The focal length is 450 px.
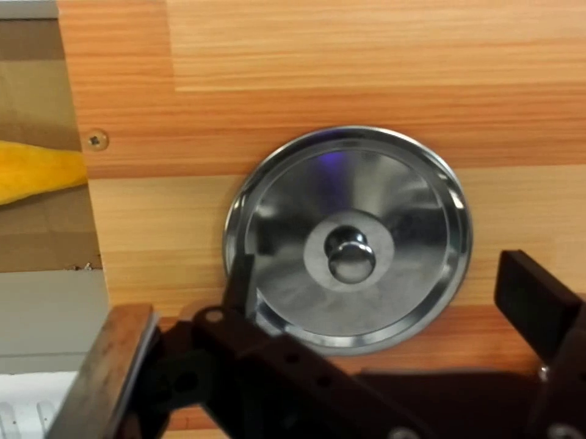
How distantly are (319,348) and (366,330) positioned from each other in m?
0.022

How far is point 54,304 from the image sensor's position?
255 millimetres

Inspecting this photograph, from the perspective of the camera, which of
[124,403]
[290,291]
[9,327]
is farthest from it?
[9,327]

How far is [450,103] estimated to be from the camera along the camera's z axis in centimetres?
16.3

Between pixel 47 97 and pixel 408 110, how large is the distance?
195 millimetres

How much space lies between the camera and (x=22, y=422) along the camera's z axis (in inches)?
8.09

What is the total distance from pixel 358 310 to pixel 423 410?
0.107 metres

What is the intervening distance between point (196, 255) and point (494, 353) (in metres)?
0.139

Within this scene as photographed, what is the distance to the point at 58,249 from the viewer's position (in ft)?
0.949

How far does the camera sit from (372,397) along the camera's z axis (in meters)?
0.076

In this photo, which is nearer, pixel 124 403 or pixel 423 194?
pixel 124 403

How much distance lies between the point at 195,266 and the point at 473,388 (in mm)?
122

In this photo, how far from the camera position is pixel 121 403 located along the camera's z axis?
3.37 inches

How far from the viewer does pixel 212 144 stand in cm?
16.7

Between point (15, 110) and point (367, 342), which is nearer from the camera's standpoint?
point (367, 342)

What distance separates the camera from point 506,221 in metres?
0.179

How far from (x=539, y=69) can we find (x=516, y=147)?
29 mm

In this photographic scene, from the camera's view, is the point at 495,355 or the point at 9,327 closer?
the point at 495,355

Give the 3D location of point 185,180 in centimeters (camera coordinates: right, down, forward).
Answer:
(-4.1, -1.5, 17.2)

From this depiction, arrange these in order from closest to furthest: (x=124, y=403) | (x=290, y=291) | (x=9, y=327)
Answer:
1. (x=124, y=403)
2. (x=290, y=291)
3. (x=9, y=327)

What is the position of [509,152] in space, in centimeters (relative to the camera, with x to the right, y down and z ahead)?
(8.3, -2.6, 17.0)

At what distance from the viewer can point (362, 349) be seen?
195 mm

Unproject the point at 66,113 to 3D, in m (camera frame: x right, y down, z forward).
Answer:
(-0.125, -0.059, 0.251)
